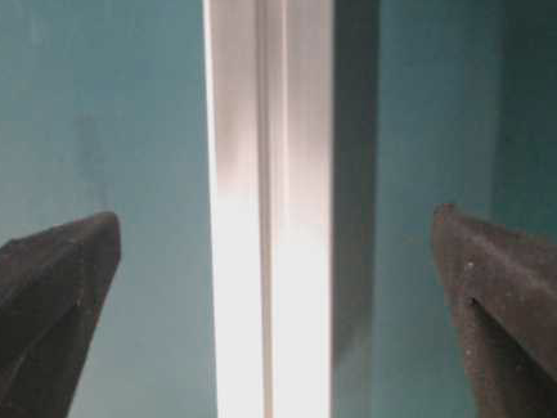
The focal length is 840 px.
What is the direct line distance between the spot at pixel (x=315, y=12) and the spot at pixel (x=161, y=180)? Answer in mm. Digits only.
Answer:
82
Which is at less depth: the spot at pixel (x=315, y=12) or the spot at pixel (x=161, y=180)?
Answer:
spot at pixel (x=315, y=12)
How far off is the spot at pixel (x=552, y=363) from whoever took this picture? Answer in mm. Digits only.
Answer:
102
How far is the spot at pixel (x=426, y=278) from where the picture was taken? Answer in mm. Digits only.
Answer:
262
